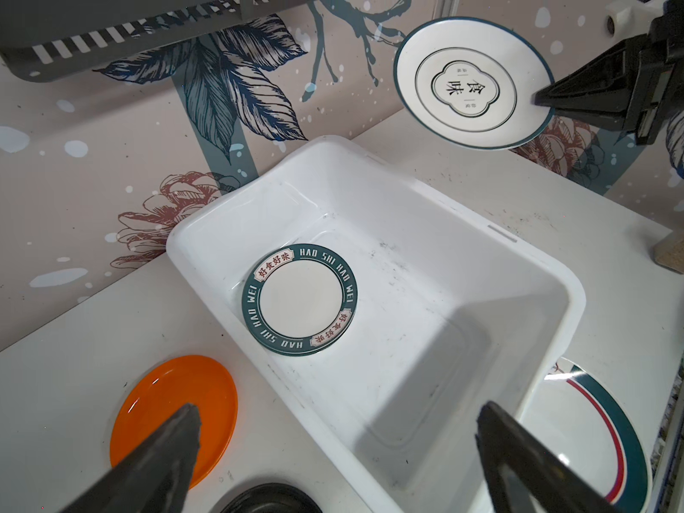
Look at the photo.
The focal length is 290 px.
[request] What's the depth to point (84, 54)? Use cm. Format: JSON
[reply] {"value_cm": 23.6}
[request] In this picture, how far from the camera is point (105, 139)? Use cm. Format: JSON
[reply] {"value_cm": 39.5}
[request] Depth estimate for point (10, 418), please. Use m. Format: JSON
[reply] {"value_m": 0.378}
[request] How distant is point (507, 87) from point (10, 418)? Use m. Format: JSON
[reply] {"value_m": 0.740}
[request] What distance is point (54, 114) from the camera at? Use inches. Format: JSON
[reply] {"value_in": 13.6}
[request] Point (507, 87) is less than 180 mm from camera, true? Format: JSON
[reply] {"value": false}
